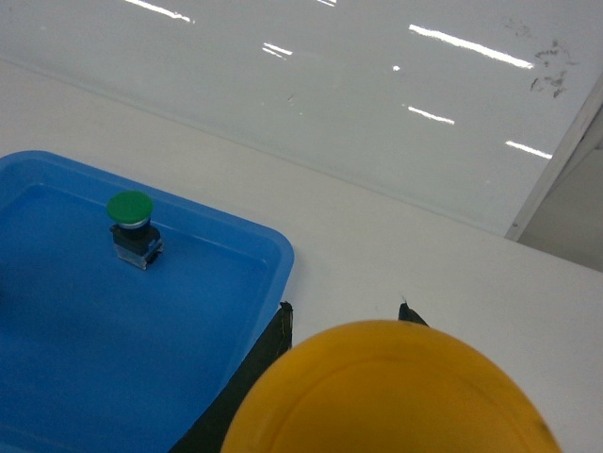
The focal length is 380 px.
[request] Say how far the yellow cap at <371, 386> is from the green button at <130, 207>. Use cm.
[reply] Just about 31.1 cm.
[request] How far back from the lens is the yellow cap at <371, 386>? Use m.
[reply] Close to 0.065 m.
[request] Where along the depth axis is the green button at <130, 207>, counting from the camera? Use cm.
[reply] Its depth is about 32.5 cm.
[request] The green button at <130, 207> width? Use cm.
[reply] Around 3.5 cm across.
